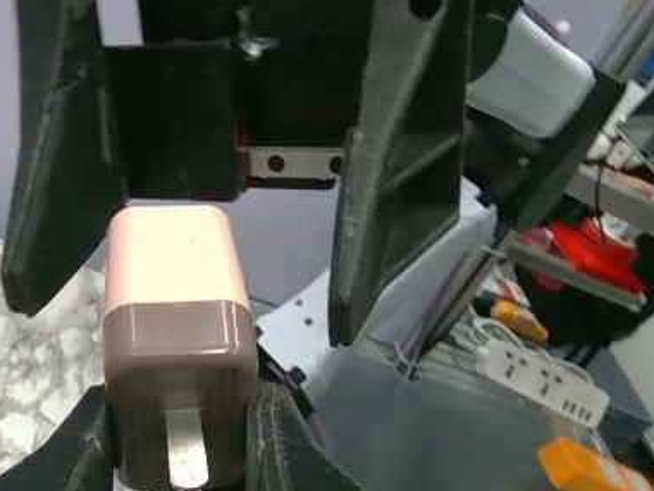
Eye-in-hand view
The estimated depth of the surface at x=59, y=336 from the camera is 66.6 centimetres.
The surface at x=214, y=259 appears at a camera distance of 14.0 centimetres.
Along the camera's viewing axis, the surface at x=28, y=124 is 18.7 centimetres out.
